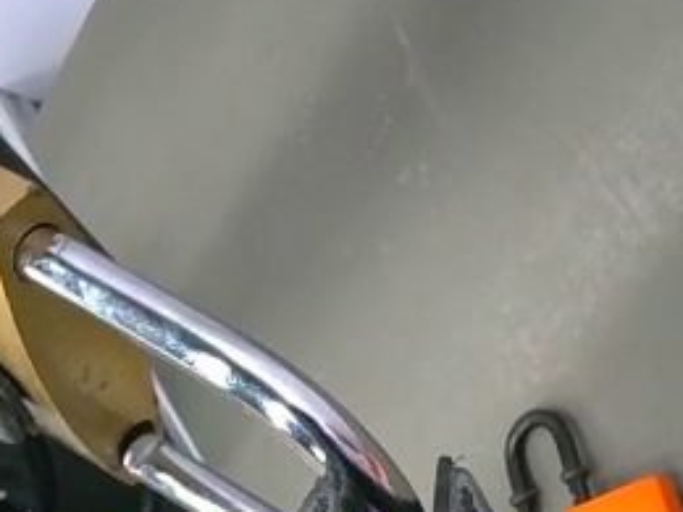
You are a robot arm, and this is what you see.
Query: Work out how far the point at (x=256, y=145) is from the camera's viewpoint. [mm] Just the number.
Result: 520
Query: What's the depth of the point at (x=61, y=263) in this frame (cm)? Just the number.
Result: 13.4
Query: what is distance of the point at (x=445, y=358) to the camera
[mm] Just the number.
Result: 418
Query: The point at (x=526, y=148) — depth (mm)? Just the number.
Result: 404
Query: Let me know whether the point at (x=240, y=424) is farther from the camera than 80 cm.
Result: No
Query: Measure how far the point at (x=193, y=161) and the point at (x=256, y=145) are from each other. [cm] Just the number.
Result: 5.0
